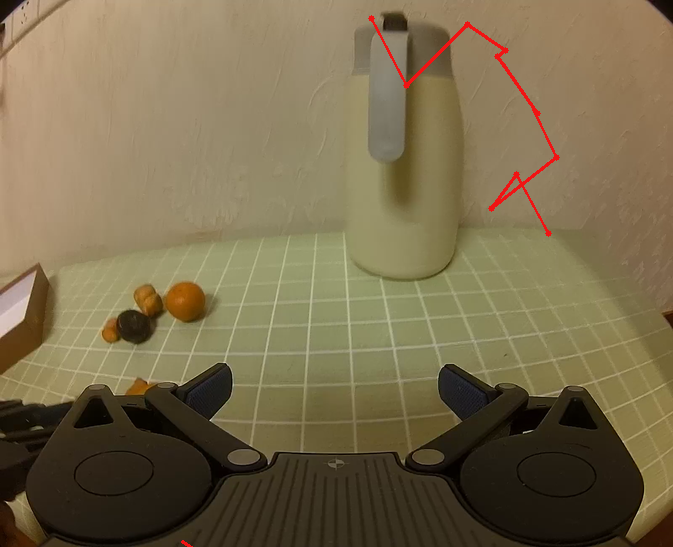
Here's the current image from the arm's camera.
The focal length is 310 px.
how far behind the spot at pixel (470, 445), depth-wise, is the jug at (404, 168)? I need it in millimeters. 203 mm
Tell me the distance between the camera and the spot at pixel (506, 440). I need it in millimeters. 58 mm
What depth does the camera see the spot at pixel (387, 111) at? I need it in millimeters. 202 mm
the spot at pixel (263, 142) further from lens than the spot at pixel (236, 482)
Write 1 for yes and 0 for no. 1
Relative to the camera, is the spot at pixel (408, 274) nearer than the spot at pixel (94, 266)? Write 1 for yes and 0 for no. 1
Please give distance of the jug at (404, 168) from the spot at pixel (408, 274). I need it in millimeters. 120 mm
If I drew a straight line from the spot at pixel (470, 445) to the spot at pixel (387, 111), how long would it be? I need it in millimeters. 220 mm
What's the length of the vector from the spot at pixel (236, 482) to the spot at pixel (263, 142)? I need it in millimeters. 417 mm
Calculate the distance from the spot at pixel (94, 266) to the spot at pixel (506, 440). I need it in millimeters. 597 mm
